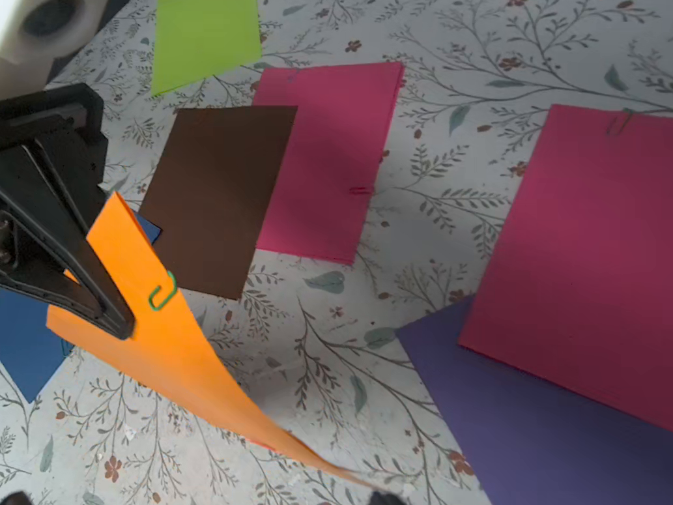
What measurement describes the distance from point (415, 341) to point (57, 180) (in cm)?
27.2

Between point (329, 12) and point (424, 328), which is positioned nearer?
point (424, 328)

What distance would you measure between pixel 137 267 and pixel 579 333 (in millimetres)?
299

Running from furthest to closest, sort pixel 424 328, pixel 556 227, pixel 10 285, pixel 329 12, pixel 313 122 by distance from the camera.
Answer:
pixel 329 12, pixel 313 122, pixel 556 227, pixel 424 328, pixel 10 285

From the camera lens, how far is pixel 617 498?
11.76 inches

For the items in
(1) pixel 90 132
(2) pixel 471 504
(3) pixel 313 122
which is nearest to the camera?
(1) pixel 90 132

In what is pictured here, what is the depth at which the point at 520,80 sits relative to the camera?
44.4 centimetres

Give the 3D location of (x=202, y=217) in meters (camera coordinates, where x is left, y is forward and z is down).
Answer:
(0.136, 0.429, -0.034)

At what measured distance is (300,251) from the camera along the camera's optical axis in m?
0.397

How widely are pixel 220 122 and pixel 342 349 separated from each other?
0.279m

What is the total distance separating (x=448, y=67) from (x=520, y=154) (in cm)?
11.1

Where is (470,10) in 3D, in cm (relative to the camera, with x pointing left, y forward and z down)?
(-11.9, 49.3, -21.9)

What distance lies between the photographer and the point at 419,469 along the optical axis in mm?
312

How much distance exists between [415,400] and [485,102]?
0.823 feet

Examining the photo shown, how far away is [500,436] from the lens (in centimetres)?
31.7

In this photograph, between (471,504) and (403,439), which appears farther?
(403,439)

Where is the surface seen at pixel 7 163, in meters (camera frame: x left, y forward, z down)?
(0.120, 0.136, -0.032)

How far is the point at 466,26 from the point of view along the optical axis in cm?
48.3

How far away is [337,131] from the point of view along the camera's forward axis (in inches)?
17.77

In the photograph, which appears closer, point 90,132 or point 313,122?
point 90,132

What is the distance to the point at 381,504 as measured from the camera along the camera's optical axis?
0.307ft

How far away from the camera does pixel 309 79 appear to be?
490 millimetres

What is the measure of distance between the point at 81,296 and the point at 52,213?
0.114 feet
